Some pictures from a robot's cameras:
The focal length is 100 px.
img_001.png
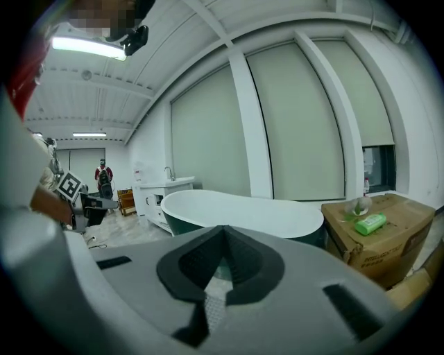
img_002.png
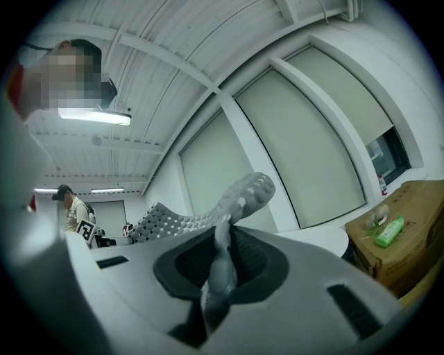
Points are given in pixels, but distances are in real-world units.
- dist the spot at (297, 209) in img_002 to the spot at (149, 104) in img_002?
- 257 cm.
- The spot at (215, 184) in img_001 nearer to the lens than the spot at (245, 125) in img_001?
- No.
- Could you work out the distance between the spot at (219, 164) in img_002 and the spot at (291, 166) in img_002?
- 101 cm.
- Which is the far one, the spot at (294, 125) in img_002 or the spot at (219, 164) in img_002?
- The spot at (219, 164) in img_002.
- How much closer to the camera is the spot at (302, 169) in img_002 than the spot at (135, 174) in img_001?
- 116 cm.
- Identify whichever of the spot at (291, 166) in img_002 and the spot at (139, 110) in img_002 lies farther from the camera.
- The spot at (139, 110) in img_002.
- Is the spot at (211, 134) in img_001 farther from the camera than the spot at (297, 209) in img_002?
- Yes.
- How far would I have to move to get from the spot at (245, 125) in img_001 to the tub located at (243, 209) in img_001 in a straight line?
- 87 cm.
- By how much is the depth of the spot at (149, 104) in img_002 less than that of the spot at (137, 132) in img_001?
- 141 cm.
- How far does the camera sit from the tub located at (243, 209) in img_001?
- 101 cm.
